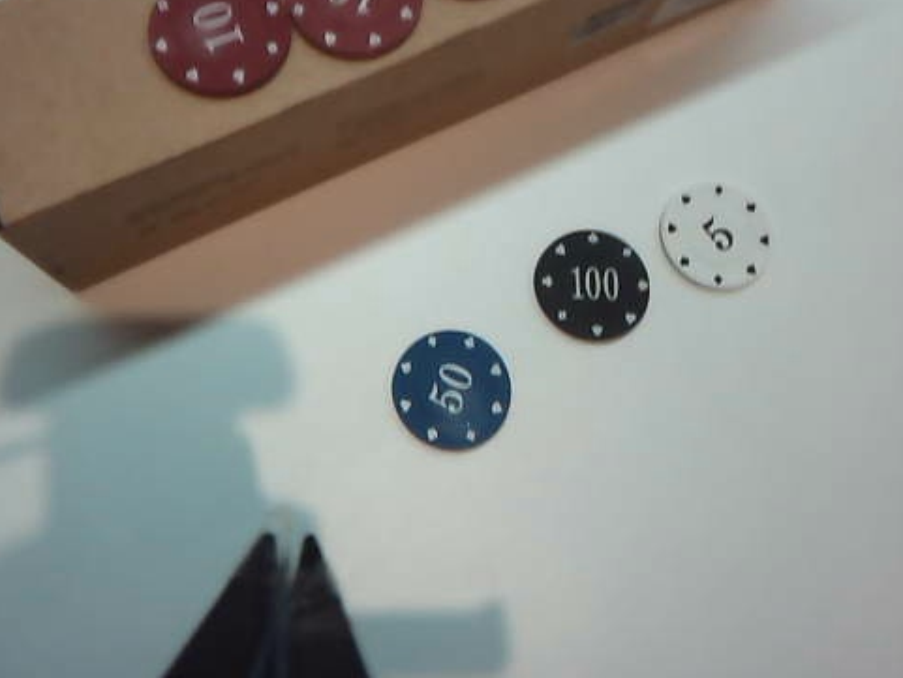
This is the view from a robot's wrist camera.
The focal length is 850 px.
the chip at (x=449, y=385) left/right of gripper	right
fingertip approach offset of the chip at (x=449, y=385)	15.3 cm
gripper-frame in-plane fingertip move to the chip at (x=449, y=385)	3.5 cm right; 10.0 cm down
